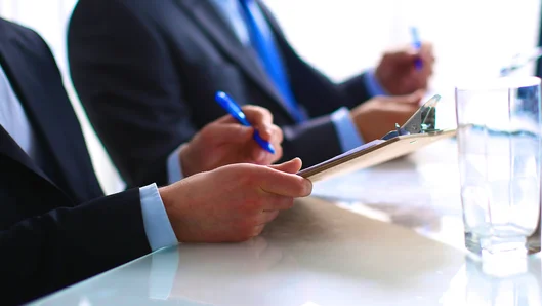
**Question:** Where along the depth axis is the clipboard clip at x=418, y=121, counting from the camera?
[1] 12.8 cm
[2] 48.2 cm
[3] 24.8 cm
[4] 93.6 cm
**Answer:** [4]

**Question:** closer to camera: the blue pen at x=241, y=118 or the shirt cuff at x=156, y=219?
[1] the shirt cuff
[2] the blue pen
**Answer:** [1]

**Question:** how wide would u say the glass of water at x=500, y=161 is
[1] 5.1 cm
[2] 7.6 cm
[3] 11.2 cm
**Answer:** [2]

**Question:** How long is the glass of water at x=500, y=161 at its longest point?
[1] 11.2 cm
[2] 5.5 cm
[3] 16.0 cm
[4] 7.8 cm
**Answer:** [3]

